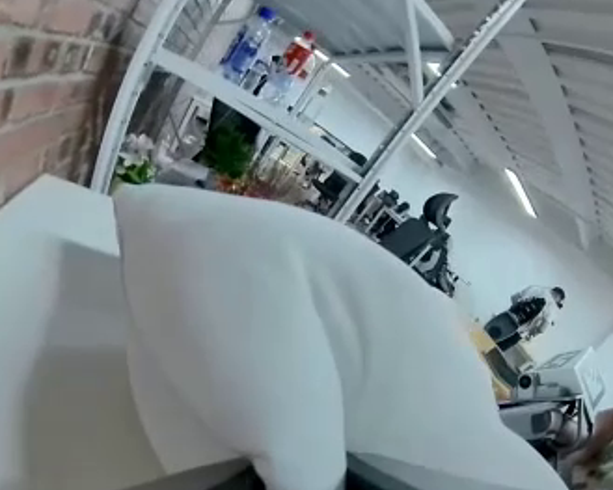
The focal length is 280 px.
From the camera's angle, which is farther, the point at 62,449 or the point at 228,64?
the point at 228,64

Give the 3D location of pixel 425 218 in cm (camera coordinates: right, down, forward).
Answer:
(55.5, -13.7, 129.1)

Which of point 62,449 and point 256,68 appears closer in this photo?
point 62,449

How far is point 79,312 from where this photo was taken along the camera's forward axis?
0.821 feet

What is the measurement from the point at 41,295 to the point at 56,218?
0.17 meters

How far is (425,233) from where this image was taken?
1.18 meters

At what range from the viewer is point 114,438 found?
16.3cm

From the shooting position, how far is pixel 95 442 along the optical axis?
0.499 feet

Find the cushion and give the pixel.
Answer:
[250,306]

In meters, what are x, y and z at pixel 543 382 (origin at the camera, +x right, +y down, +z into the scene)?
(0.274, 0.141, 0.238)

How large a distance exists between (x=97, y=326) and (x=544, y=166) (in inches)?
197.69

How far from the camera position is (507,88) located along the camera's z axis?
279.4cm

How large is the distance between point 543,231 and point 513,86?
235.9cm

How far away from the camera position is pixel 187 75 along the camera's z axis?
51.8cm

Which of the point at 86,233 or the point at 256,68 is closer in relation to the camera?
the point at 86,233

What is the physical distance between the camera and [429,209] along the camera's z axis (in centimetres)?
130.8

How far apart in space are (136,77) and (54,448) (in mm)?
592

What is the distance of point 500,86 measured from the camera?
9.489ft
